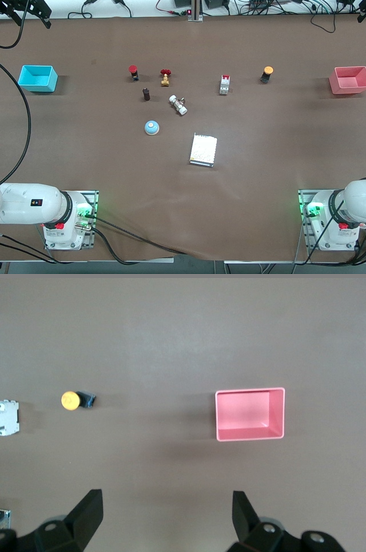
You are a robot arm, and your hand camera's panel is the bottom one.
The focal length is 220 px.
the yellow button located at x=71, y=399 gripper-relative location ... left: 8.8 in, up: 2.3 in and forward: 12.2 in
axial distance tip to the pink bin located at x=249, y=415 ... 14.8 in
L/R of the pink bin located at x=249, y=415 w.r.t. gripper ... right
